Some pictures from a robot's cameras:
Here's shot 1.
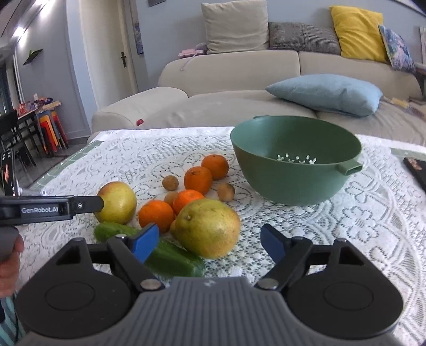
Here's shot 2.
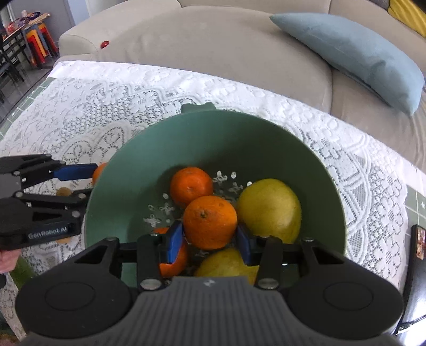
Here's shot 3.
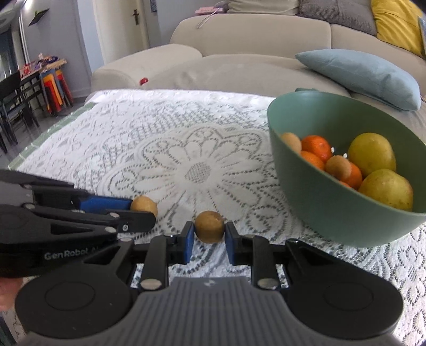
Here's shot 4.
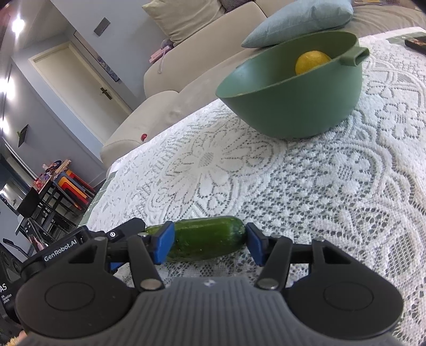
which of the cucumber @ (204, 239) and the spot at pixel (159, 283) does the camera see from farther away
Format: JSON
{"estimate": "cucumber @ (204, 239)"}
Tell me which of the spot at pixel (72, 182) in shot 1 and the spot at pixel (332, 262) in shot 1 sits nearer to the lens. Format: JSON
{"estimate": "spot at pixel (332, 262) in shot 1"}
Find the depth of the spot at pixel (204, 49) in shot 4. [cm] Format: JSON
{"estimate_cm": 104.8}
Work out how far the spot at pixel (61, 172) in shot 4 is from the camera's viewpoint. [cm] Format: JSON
{"estimate_cm": 212.4}
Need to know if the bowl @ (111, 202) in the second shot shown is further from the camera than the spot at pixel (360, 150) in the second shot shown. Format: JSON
{"estimate": false}
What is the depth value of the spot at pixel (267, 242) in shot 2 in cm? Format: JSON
{"estimate_cm": 8.9}
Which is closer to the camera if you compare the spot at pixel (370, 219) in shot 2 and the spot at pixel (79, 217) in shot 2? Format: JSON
{"estimate": "spot at pixel (79, 217) in shot 2"}
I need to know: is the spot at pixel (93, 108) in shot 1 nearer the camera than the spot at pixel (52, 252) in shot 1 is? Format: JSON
{"estimate": false}
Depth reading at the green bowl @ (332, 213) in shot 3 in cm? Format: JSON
{"estimate_cm": 11.0}
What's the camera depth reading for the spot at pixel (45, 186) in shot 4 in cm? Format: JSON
{"estimate_cm": 220.4}
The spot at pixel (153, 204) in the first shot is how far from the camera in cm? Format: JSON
{"estimate_cm": 24.5}
